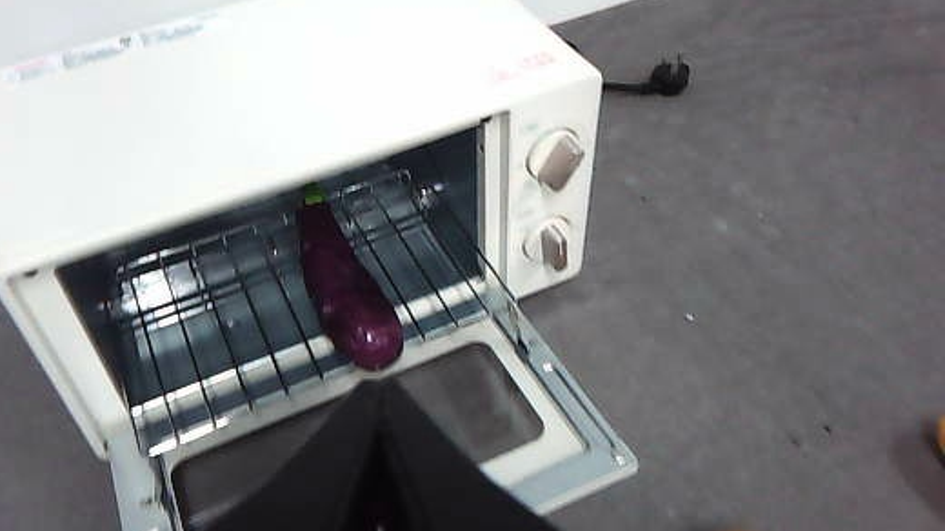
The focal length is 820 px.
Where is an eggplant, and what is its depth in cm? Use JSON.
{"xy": [349, 300], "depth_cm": 49.6}
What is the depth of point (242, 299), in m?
0.621
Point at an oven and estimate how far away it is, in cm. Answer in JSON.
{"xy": [275, 97], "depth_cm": 50.3}
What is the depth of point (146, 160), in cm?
47.0
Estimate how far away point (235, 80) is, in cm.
51.9
